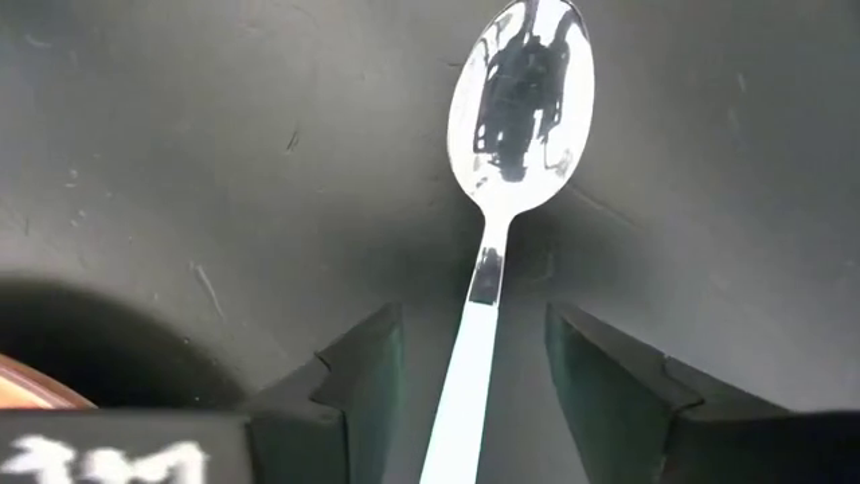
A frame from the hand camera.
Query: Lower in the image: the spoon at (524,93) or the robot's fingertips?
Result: The robot's fingertips
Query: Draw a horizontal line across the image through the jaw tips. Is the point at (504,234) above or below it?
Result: Above
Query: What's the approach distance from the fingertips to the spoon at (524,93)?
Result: Approx. 2.7 cm
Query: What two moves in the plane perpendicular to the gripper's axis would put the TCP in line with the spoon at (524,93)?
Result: Right: 1.4 cm; up: 5.3 cm
